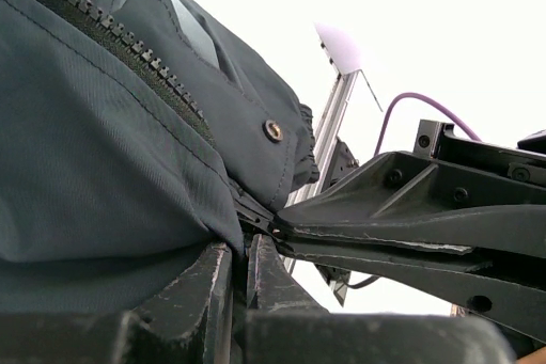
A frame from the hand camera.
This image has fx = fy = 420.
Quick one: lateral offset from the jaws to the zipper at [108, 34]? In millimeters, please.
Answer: 39 millimeters to the left
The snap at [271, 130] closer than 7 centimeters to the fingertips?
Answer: yes
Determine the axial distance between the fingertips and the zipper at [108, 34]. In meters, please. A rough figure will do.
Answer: 0.03 meters
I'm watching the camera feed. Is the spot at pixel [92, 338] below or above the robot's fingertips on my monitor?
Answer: below
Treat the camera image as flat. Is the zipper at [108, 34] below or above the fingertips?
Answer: above
